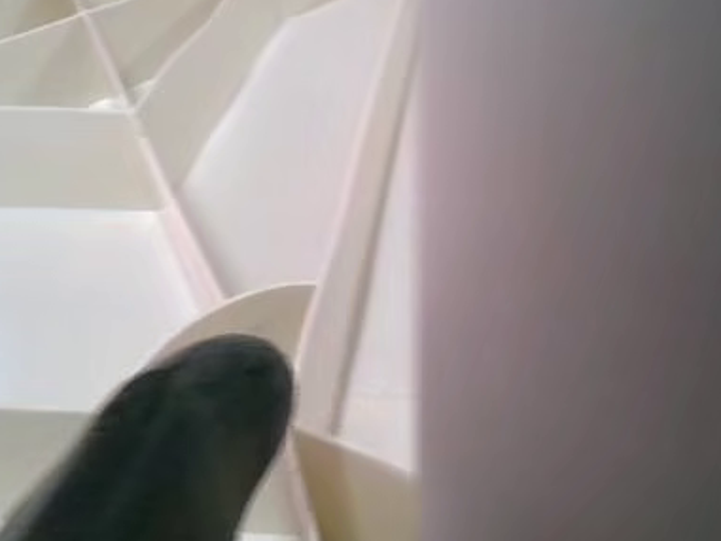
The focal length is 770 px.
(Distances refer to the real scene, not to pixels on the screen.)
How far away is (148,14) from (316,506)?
257 mm

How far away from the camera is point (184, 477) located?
0.07 m

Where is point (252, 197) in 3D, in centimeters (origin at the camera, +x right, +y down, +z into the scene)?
(-2.9, -2.0, 21.1)

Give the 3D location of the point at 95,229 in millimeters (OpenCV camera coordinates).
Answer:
(-70, -11, 209)

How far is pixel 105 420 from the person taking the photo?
0.07m

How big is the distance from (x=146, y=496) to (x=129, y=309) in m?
0.12

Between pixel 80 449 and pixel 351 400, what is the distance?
83 mm

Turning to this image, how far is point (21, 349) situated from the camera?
169mm

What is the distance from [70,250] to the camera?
0.20 meters

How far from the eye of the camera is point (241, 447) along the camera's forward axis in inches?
3.13

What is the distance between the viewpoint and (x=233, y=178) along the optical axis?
0.22m

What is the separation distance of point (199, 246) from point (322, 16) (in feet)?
0.57

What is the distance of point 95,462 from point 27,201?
0.573ft

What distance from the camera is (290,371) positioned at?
0.10 metres

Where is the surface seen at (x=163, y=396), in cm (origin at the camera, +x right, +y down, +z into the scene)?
(-1.9, 1.2, 7.6)

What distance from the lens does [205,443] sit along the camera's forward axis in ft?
0.24

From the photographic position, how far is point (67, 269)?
19.4cm
